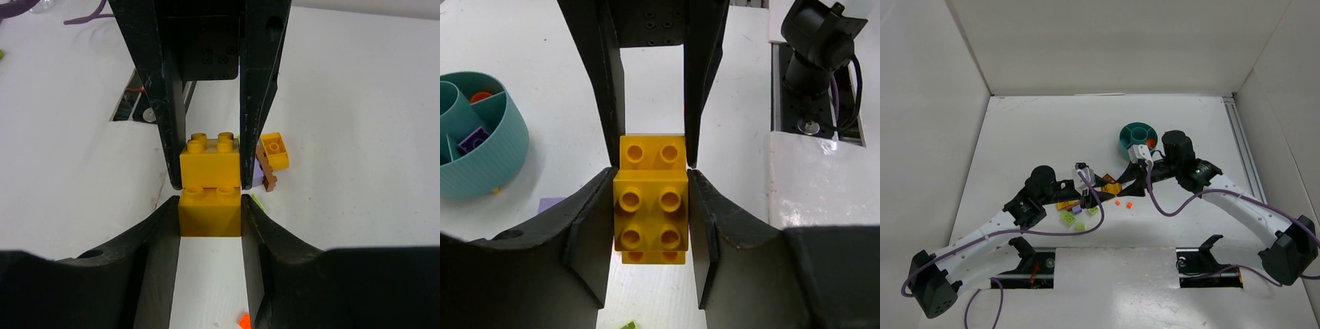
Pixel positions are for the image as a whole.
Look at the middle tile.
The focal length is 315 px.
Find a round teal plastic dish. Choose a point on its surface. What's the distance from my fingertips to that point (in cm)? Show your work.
Where the fingertips would meet: at (651, 175), depth ≈ 14.9 cm
Round teal plastic dish: at (481, 161), depth ≈ 34.4 cm
Ahead = object depth - fingertip depth = 34.4 - 14.9 = 19.5 cm
Right of the fingertips ≈ -19.6 cm
Down from the fingertips ≈ 0.6 cm
Distance = √(ahead² + right² + down²) = √(19.5² + (-19.6)² + 0.6²) = 27.7 cm
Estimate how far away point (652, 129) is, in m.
0.459
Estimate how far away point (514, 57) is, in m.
0.561
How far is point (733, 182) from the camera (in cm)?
40.6
